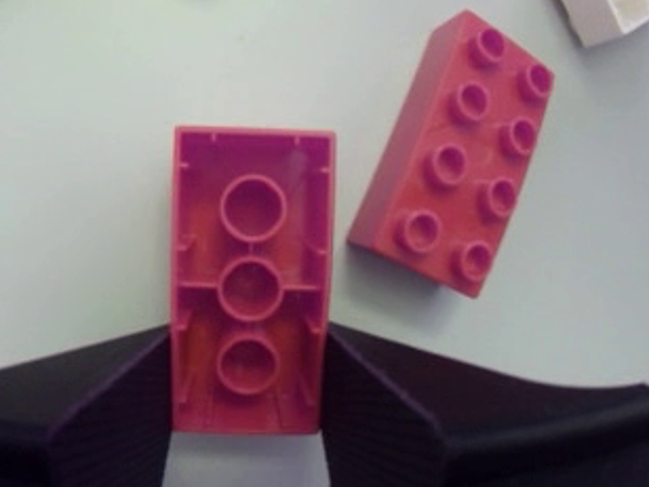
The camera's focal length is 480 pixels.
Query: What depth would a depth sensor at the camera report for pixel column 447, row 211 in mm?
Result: 105
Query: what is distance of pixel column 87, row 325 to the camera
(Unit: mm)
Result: 106
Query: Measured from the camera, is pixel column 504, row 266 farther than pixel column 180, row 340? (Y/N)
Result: Y
